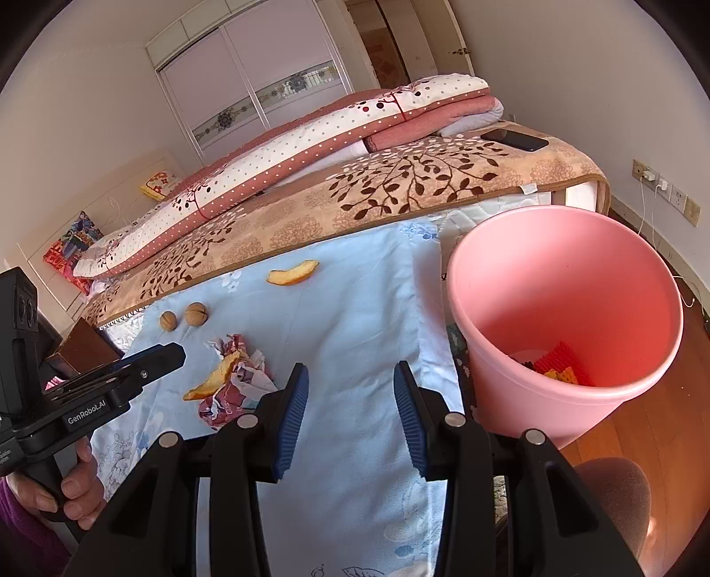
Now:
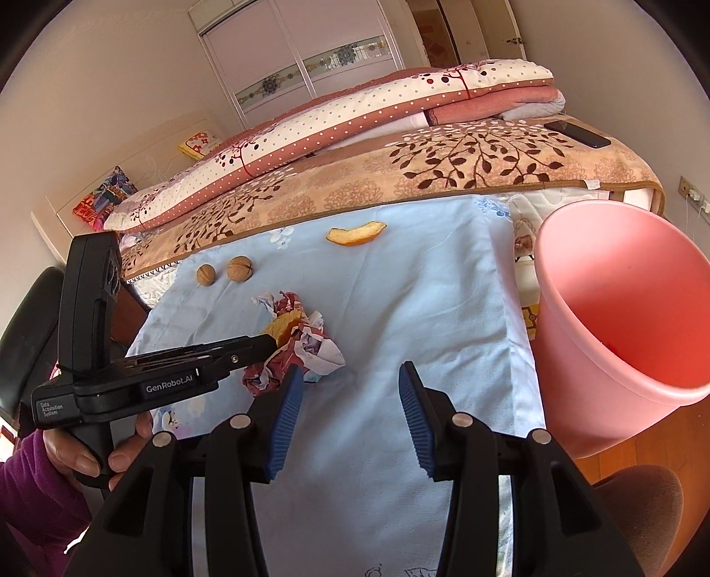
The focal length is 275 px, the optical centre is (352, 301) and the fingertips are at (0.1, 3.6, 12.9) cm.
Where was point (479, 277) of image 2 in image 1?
[398, 304]
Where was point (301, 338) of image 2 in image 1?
[237, 371]
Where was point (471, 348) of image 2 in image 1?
[388, 371]
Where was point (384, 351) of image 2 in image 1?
[314, 380]
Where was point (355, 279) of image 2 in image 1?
[292, 317]
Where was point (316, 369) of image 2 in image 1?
[251, 395]
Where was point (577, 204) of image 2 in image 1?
[501, 215]
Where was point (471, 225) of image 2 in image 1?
[395, 253]
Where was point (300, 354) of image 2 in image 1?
[236, 384]
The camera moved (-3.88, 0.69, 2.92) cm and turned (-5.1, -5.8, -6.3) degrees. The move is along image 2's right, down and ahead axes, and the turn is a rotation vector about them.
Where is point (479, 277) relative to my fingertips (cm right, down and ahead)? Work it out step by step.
In image 1: (398, 304)
Lens distortion: too large to triangulate
Depth ≈ 21.1 cm
Right of the camera ≈ 10.6 cm
Down from the camera ≈ -2.0 cm
Offset = (right, down, depth) - fingertips = (10.6, -2.0, 21.1) - (0.1, 3.6, 12.9) = (10.5, -5.6, 8.2) cm
Between the fingers? no
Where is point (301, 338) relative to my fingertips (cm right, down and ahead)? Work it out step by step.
In image 1: (237, 371)
Lens distortion: too large to triangulate
Depth ≈ 18.1 cm
Right of the camera = (x - centre x) × depth / focal length = (301 - 352) × 18.1 / 275 = -3.4 cm
Down from the camera = (y - centre y) × depth / focal length = (338 - 301) × 18.1 / 275 = 2.4 cm
Offset = (right, down, depth) - fingertips = (-3.4, 2.4, 18.1) - (0.1, 3.6, 12.9) = (-3.5, -1.2, 5.2) cm
Between the fingers? no
